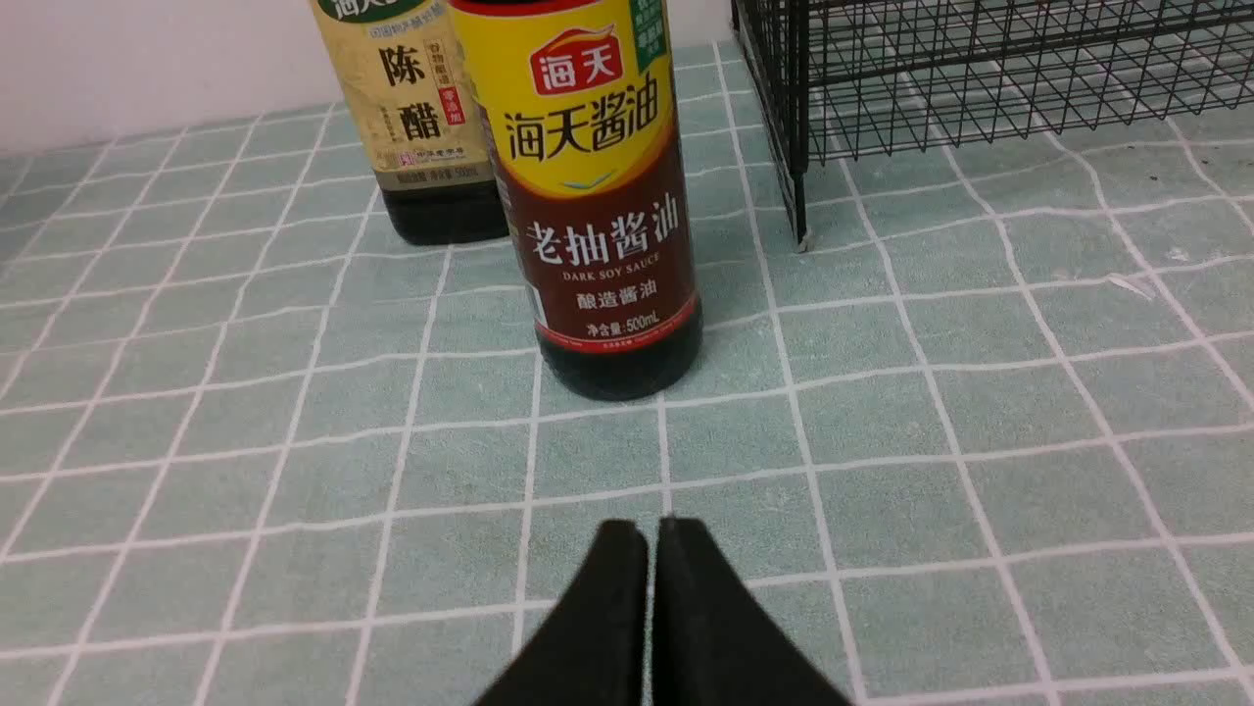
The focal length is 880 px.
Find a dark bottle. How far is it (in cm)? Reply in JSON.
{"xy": [568, 57], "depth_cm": 24.1}
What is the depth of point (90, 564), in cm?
30.5
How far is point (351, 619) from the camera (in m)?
0.274
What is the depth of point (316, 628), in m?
0.274
